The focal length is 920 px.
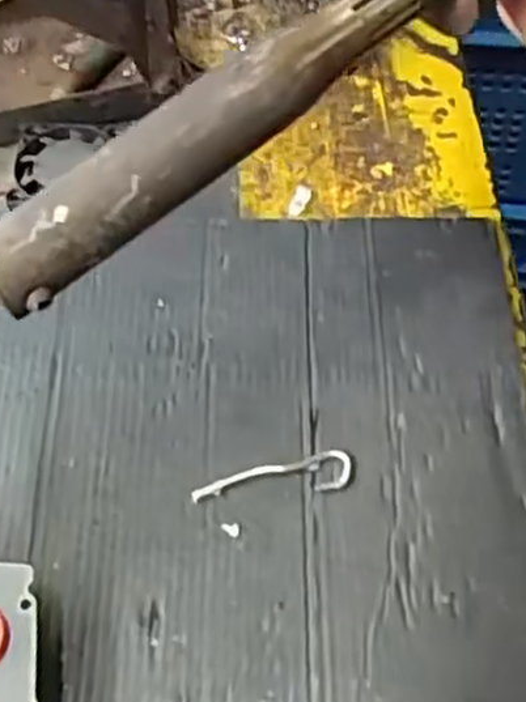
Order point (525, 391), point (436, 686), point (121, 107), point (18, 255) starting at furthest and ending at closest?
point (121, 107), point (525, 391), point (436, 686), point (18, 255)

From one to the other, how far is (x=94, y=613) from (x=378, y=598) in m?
0.079

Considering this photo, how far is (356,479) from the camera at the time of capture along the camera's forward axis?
0.913 feet

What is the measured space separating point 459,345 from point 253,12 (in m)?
0.162

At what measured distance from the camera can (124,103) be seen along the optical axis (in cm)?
34.8

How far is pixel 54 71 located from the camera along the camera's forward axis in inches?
14.50

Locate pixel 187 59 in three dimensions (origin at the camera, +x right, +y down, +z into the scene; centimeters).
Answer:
(-2.9, -11.5, 35.2)

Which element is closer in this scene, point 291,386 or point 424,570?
point 424,570

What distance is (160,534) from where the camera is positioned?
27.5cm

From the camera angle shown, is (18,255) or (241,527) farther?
(241,527)

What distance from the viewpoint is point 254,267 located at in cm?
31.6

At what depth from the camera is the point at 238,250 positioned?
0.320m

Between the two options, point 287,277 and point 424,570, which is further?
point 287,277

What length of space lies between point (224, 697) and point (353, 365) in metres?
0.104

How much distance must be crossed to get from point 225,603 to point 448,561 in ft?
0.206

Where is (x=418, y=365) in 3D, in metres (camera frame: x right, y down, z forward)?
(0.048, 0.004, 0.294)

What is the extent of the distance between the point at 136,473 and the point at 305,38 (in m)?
0.145

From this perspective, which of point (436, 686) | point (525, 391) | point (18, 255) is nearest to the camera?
point (18, 255)

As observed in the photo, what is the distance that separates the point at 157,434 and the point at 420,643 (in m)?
0.095

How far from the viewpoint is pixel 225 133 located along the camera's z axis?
19.1 centimetres

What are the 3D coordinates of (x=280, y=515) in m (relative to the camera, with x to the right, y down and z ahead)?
(0.005, 0.047, 0.274)

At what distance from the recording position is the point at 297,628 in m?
0.261

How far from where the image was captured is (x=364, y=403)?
0.290 meters
